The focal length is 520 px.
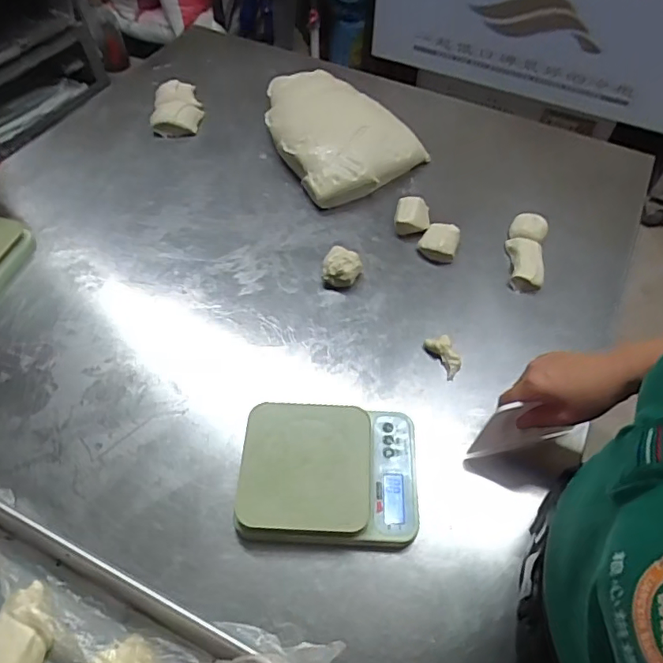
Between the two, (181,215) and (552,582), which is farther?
(181,215)

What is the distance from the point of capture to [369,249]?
30.40 inches

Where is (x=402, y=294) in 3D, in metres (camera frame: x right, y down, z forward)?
(0.098, -0.052, 0.714)

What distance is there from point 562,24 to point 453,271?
1331 mm

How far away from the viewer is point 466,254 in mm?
752

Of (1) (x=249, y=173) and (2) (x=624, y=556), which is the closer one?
(2) (x=624, y=556)

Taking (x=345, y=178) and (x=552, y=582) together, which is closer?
(x=552, y=582)

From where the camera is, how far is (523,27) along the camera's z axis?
64.66 inches

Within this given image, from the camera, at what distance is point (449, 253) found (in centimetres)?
75.4

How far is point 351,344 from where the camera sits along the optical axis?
26.48 inches

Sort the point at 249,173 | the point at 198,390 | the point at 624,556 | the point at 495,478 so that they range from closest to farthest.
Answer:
the point at 624,556 → the point at 495,478 → the point at 198,390 → the point at 249,173

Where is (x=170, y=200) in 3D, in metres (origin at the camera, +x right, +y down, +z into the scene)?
(-0.263, -0.212, 0.839)

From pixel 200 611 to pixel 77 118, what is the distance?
3.028 feet

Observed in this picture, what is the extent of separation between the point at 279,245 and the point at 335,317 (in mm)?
163

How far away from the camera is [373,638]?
0.473 metres

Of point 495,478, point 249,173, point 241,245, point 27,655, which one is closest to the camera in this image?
point 27,655

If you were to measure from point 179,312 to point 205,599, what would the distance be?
368 millimetres

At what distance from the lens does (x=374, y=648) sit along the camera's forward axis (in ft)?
1.546

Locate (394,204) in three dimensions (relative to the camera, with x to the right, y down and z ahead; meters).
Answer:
(0.100, -0.204, 0.826)

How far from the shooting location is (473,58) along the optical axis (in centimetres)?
173.8

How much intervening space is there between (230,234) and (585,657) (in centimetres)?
67.0

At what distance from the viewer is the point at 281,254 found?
0.772 metres

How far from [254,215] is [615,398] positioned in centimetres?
56.9
